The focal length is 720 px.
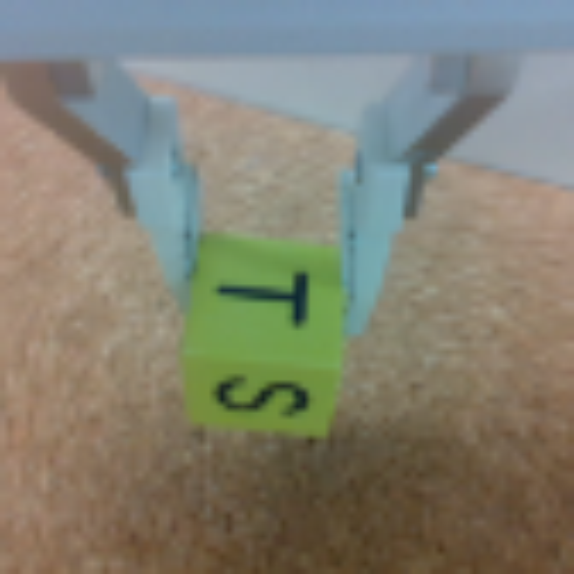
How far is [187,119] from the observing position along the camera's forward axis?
0.33m

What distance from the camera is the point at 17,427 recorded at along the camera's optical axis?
227 millimetres

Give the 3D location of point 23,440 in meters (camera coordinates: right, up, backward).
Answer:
(-0.083, -0.047, -0.224)

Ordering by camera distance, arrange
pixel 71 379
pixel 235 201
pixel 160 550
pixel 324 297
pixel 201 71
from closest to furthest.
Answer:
pixel 324 297, pixel 160 550, pixel 71 379, pixel 235 201, pixel 201 71

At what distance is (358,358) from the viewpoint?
250 mm

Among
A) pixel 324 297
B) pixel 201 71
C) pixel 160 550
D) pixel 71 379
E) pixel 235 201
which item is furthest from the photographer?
pixel 201 71

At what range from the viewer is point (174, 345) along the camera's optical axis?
9.80 inches

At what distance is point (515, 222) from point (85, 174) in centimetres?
17.9

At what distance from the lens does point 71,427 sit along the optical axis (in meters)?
0.23

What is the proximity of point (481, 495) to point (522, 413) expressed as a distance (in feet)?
0.11

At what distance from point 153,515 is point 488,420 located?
0.11m

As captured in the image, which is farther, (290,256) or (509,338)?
(509,338)

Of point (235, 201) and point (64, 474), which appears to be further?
point (235, 201)

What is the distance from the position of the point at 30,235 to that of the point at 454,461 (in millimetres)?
176

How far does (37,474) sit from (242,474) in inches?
2.41

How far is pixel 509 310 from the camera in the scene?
267 millimetres

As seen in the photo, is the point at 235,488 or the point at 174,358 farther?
the point at 174,358

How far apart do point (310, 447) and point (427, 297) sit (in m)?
0.08

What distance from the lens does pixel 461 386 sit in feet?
0.80

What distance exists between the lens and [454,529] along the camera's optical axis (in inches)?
8.43

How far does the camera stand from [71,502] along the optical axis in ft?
0.70

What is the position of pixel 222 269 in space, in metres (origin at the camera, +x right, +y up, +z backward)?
(-0.017, 0.004, -0.174)

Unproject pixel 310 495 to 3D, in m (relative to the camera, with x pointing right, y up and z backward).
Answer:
(0.005, -0.063, -0.218)
